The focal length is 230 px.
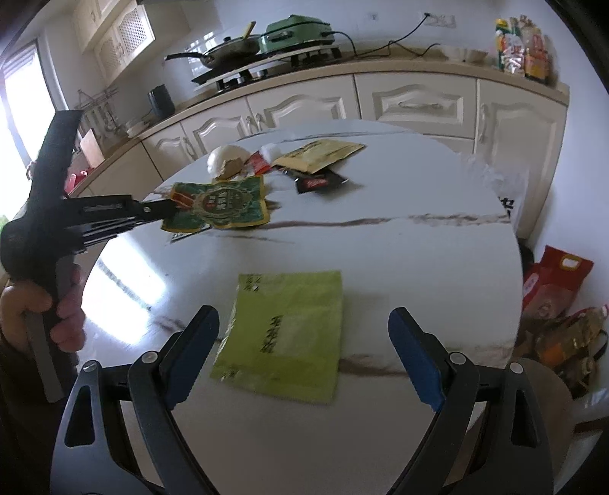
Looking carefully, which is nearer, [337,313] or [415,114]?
[337,313]

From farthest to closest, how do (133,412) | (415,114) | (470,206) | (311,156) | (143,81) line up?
(143,81) > (415,114) > (311,156) > (470,206) > (133,412)

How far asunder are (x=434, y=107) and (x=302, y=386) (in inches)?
31.57

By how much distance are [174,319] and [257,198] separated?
14.7 cm

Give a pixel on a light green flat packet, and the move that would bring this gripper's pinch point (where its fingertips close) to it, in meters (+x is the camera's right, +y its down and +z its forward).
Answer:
[286, 335], offset (-0.011, 0.018, 0.004)

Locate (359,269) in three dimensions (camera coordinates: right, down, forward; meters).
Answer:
(0.040, 0.018, 0.161)

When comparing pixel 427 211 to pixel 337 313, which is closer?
pixel 337 313

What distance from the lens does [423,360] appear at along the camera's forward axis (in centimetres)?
7.1

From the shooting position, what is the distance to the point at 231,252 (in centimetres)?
20.7

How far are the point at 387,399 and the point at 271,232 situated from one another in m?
0.164

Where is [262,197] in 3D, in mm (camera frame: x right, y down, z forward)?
(-42, -50, 248)

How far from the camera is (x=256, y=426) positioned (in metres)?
0.101

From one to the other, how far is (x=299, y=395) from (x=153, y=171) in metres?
1.491

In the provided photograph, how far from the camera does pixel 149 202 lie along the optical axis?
175 millimetres

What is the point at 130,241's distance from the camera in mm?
285

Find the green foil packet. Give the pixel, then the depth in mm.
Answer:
[221,206], 228 mm

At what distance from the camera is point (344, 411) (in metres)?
0.099

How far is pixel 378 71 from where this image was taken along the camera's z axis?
548mm

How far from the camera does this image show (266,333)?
136 millimetres
